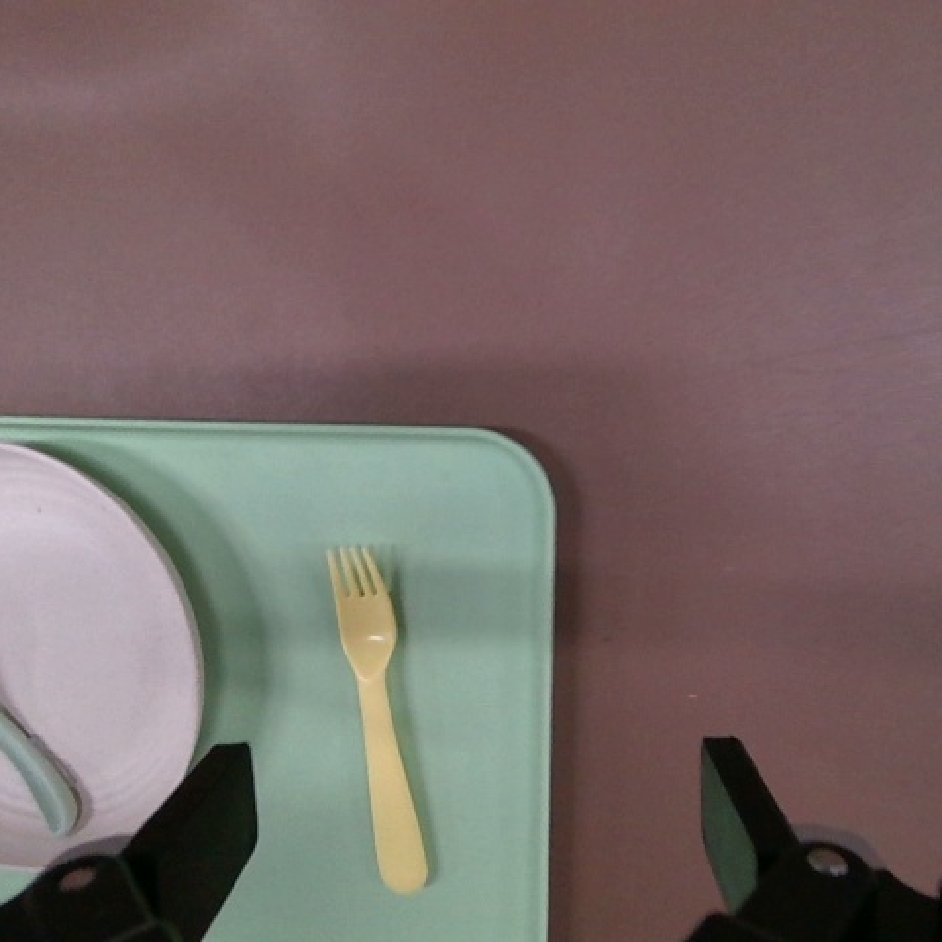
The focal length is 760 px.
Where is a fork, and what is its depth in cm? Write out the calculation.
Pixel: (379, 725)
Endpoints: (354, 546), (412, 891)
Span in pixels = sqrt((412 - 354)**2 + (891 - 546)**2) = 350 px
True span ~ 15.5 cm
Depth = focal length * true span / span in pixels = 760 * 15.5 / 350 = 33.7 cm
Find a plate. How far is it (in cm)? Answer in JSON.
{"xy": [32, 609], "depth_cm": 34.5}
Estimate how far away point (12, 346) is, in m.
0.336
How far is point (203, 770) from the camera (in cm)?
13.5
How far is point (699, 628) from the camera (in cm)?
30.3
